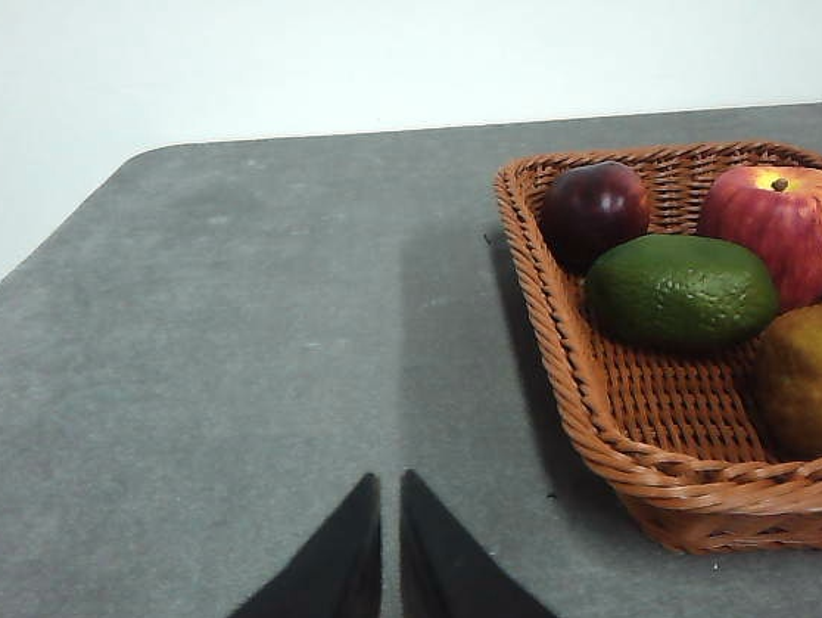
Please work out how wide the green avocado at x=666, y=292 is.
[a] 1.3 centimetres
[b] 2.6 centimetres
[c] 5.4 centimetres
c
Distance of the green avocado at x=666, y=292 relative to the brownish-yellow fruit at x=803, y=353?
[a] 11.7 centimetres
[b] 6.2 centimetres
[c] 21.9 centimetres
b
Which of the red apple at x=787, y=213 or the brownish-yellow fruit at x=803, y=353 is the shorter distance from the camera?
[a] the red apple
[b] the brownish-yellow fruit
b
